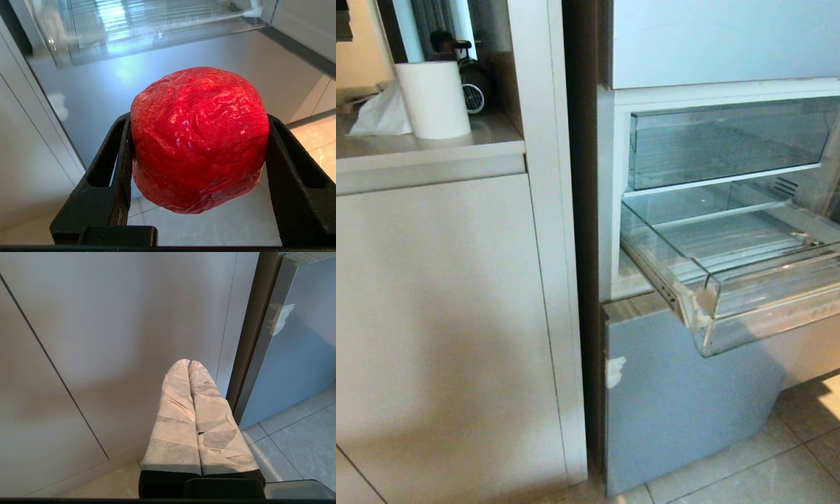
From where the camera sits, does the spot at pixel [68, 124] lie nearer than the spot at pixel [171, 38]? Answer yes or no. No
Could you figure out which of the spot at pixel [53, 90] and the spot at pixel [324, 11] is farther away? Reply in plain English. Probably the spot at pixel [53, 90].
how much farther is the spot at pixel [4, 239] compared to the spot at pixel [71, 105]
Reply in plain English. 14.4 in behind.
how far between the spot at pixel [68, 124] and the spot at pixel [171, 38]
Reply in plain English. Best guess: 17.0 in.
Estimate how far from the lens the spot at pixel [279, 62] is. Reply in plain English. 37.1 in from the camera.
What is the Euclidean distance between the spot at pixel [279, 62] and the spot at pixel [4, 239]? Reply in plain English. The distance is about 55.9 in.
